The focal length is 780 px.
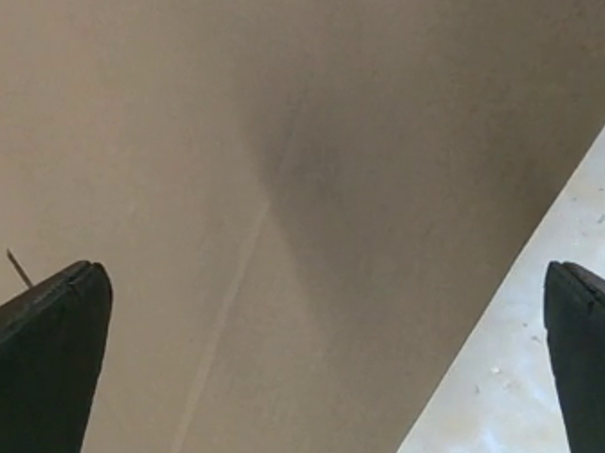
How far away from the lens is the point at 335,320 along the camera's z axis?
0.621 feet

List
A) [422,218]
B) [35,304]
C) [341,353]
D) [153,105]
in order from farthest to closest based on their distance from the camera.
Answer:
[153,105], [341,353], [422,218], [35,304]

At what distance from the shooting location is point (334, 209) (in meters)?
0.18

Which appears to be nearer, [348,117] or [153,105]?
[348,117]

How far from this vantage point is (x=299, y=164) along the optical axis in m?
0.19

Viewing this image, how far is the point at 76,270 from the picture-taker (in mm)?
140

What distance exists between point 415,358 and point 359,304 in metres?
0.02

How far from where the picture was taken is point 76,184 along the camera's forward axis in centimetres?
26.6

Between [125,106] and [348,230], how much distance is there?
93mm

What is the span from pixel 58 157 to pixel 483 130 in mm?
171

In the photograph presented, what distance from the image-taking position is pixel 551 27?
0.13m

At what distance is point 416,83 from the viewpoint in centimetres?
15.5

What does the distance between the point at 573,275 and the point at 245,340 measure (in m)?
0.11

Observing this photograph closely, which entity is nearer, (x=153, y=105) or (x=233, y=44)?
(x=233, y=44)

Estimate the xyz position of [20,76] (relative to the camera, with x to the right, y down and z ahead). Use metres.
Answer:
(-0.100, -0.053, 0.276)

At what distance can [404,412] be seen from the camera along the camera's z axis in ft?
0.59

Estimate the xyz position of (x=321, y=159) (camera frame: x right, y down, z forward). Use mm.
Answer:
(4, -16, 180)

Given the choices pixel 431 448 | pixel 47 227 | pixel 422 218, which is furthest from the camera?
pixel 431 448

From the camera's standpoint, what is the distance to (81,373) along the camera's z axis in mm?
136

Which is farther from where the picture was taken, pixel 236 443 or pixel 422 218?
pixel 236 443

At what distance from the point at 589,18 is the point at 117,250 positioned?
0.572 ft

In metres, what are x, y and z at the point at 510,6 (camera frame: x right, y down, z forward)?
(0.037, -0.040, 0.137)

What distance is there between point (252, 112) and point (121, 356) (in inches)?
4.60
